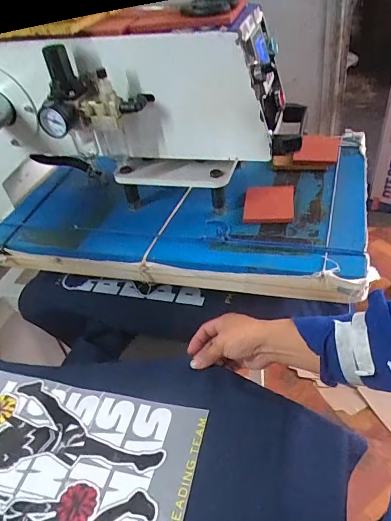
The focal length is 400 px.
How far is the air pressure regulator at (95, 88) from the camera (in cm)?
51.8
